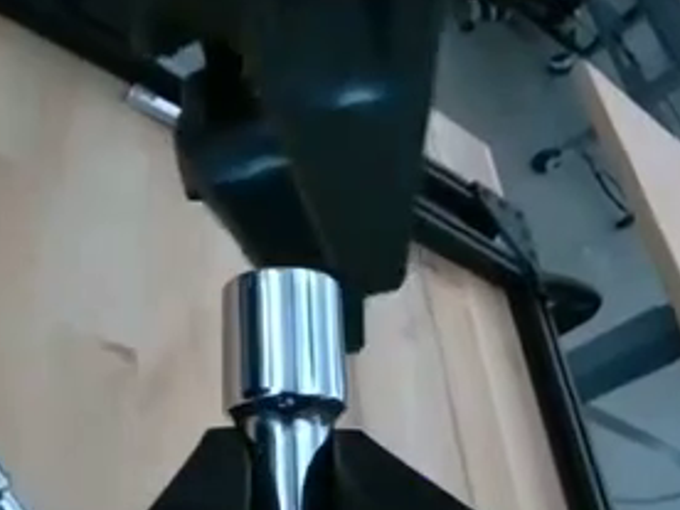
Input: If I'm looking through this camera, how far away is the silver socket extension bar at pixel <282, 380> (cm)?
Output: It's 10.0 cm away.
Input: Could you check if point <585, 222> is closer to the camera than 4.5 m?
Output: Yes.
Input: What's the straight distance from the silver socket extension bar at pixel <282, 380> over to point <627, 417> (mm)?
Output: It comes to 2619 mm.
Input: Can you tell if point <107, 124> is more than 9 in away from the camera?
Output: Yes.
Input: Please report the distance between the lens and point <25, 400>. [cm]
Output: 28.0 cm from the camera.
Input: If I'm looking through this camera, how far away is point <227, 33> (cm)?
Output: The depth is 14.8 cm.
